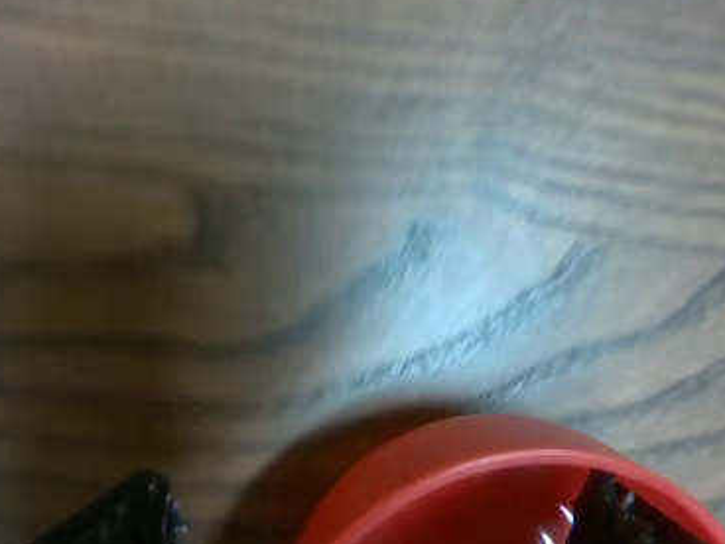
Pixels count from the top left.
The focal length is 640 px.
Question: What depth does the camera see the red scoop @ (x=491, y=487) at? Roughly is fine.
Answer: About 104 mm from the camera.

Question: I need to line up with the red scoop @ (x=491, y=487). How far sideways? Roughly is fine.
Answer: About 18 mm right, I think.

